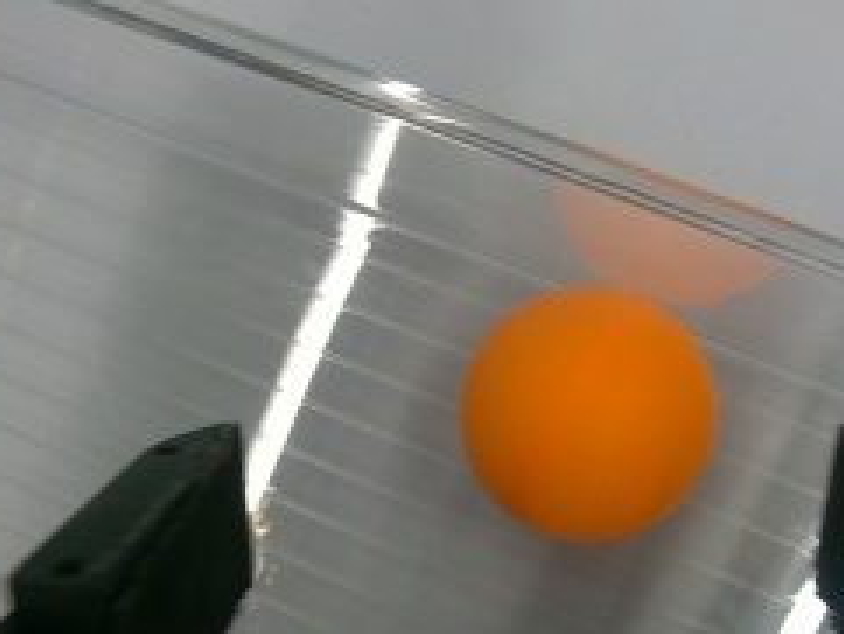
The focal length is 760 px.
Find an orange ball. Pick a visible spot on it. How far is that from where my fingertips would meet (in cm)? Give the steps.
Where the fingertips would meet: pixel (534, 471), depth: about 11.4 cm
Orange ball: pixel (590, 390), depth: about 11.1 cm
Forward = object depth - fingertip depth = 11.1 - 11.4 = -0.3 cm
Right of the fingertips: about 0.8 cm
Down from the fingertips: about -1.2 cm
Straight-line distance = sqrt(forward^2 + right^2 + down^2) = sqrt((-0.3)^2 + 0.8^2 + (-1.2)^2) = 1.5 cm
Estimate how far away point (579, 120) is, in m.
0.149
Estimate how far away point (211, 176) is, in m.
0.160
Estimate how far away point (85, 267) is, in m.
0.166
